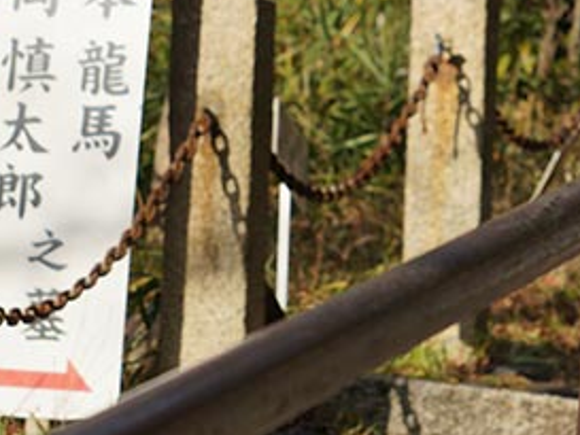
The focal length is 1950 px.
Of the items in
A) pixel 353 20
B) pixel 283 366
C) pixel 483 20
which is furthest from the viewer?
pixel 353 20

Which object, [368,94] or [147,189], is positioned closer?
[147,189]

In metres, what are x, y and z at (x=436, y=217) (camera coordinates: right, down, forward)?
(0.39, 0.00, 5.19)

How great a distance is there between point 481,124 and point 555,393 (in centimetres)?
77

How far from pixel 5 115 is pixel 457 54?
56.5 inches

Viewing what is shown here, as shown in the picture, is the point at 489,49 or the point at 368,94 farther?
the point at 368,94

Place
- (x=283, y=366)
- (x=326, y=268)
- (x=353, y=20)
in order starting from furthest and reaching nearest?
1. (x=353, y=20)
2. (x=326, y=268)
3. (x=283, y=366)

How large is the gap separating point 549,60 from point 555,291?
6.70 ft

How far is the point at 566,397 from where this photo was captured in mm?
4675

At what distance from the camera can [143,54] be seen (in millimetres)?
4131

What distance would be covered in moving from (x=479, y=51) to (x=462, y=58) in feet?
0.16

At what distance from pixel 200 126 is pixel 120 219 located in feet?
0.93

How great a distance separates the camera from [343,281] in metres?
6.05

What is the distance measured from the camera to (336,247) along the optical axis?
256 inches

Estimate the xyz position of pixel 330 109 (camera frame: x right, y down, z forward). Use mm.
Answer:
(149, -399, 7177)

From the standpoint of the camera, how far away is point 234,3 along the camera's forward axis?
427 centimetres

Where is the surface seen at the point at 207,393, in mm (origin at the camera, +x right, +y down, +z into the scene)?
(-47, 101, 1121)

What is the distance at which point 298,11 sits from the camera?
7.81 metres

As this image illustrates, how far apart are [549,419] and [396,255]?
183 cm

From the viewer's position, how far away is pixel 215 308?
435 centimetres

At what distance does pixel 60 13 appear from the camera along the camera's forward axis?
4.18 metres

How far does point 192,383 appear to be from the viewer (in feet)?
3.66

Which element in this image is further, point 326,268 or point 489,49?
point 326,268
